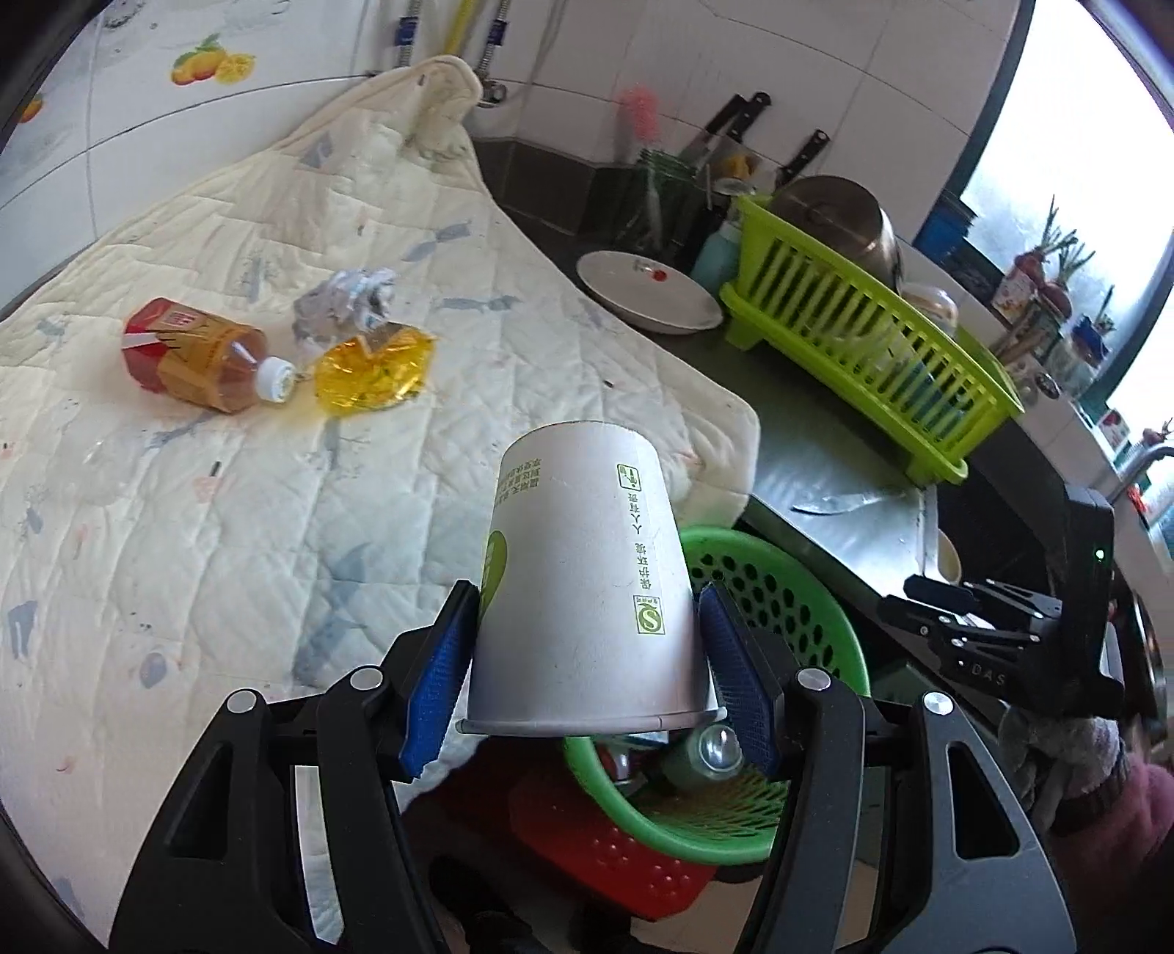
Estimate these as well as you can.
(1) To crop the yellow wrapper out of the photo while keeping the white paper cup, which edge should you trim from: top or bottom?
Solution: Top.
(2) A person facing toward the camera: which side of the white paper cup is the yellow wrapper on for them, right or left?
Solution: Right.
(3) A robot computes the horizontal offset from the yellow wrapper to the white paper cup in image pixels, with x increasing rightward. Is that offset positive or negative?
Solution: Positive.
